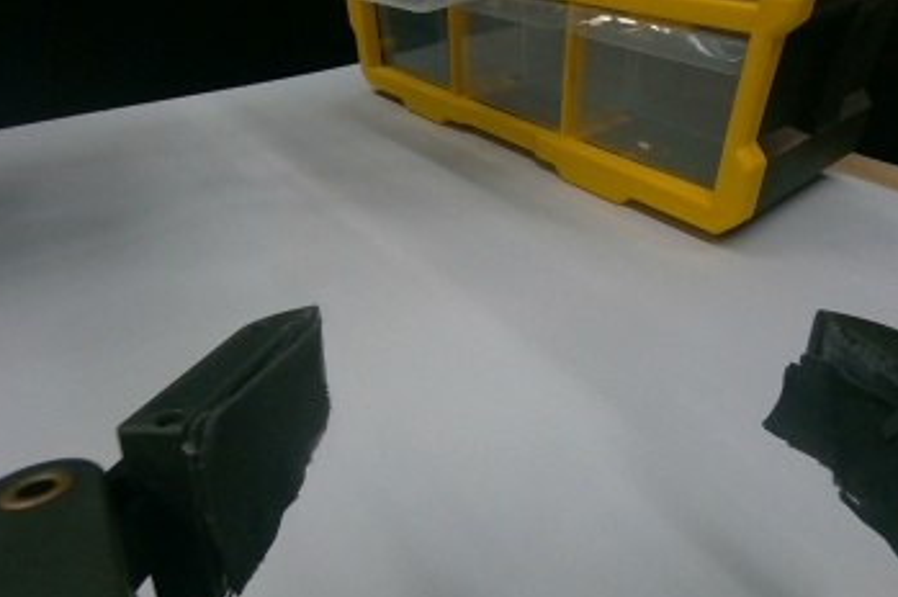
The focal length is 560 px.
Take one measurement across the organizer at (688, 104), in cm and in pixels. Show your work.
Real size ≈ 31.9 cm
Edge pixels: (425, 115), (865, 115)
Size in pixels = 865 - 425 = 440 px
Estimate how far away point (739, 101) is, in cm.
26.7
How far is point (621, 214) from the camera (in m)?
0.34
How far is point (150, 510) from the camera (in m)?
0.06
